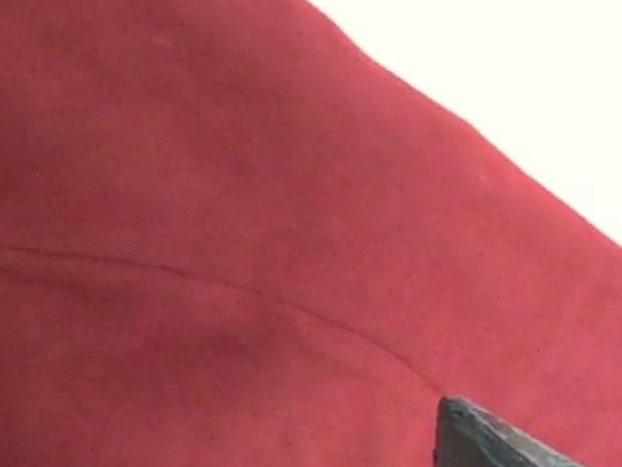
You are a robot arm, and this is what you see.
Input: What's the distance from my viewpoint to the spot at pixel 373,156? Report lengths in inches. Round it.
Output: That's 8 inches.
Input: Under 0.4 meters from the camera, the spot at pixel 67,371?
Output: yep
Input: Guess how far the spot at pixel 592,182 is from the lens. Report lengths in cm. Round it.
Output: The depth is 30 centimeters.
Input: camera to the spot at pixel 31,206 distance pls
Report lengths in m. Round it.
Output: 0.16 meters.
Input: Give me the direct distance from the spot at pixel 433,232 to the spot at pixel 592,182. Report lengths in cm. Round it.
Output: Around 10 centimeters.
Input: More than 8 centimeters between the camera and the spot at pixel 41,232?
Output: yep
